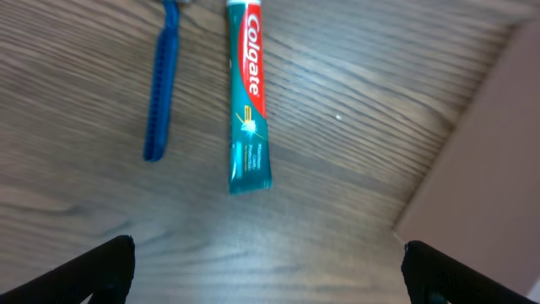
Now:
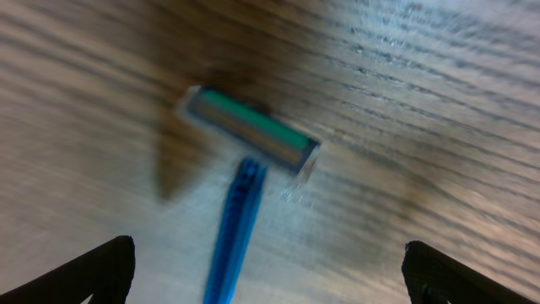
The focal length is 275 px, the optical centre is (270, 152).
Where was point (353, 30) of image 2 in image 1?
out of view
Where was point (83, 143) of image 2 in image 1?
[69, 23]
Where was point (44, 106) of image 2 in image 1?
out of view
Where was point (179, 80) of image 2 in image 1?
out of view
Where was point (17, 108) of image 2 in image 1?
out of view
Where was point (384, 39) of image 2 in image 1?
out of view
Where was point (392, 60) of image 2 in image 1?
out of view
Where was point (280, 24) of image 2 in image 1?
out of view
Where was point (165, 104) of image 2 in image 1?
out of view
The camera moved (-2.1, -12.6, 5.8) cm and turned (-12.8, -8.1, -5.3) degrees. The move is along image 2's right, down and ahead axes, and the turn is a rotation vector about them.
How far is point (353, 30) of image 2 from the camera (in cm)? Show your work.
In image 1: out of view, so can't triangulate
Estimated depth ≈ 7.9 cm
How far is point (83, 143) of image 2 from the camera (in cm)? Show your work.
In image 1: (69, 23)
Lens distortion: small
Corrected for the turn = (69, 23) rotated by (12.8, 8.1, 5.3) degrees = (116, -64)
Parallax in y = -64 - 143 = -207 px
Pixels from centre = -64 - 152 = -216 px
Depth = (focal length · move down - pixels from centre · move ahead) / parallax = (275 · (-12.6) - (-216) · 5.8) / (-207) = (-3465 - (-1252.8)) / (-207) = -2212.2 / (-207) = 10.7 cm
